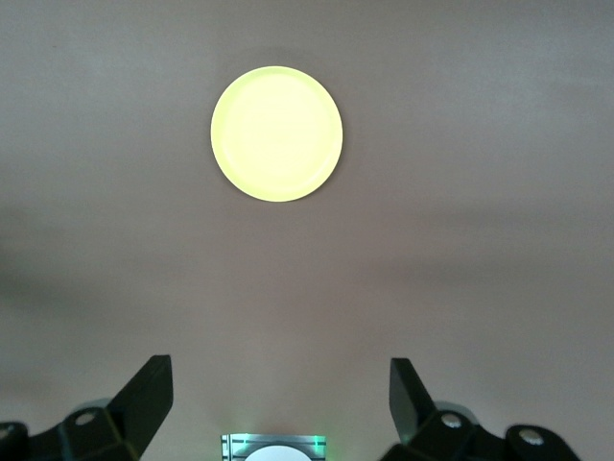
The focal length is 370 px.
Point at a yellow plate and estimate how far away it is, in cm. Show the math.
Position in the image: (275, 124)
Endpoints: (276, 66), (276, 201)
Span in pixels = 201 - 66 = 135 px
Actual span ≈ 18.7 cm
Depth = focal length · actual span / span in pixels = 370 · 18.7 / 135 = 51.3 cm
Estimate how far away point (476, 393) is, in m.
0.66
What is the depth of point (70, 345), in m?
0.64
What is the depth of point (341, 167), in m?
0.55
